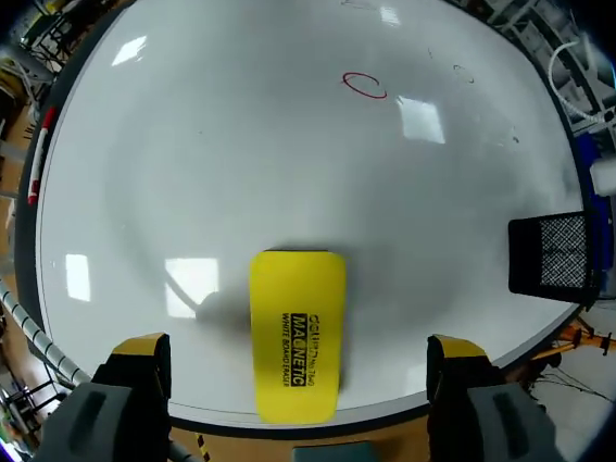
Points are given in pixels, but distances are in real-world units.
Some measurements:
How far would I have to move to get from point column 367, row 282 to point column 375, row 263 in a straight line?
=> distance from point column 367, row 282 to point column 375, row 263 is roughly 0.013 m
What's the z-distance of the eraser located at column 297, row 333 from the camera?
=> The eraser located at column 297, row 333 is at a depth of 0.110 m.
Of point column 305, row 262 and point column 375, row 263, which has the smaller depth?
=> Out of point column 305, row 262 and point column 375, row 263, closest to the camera is point column 305, row 262.
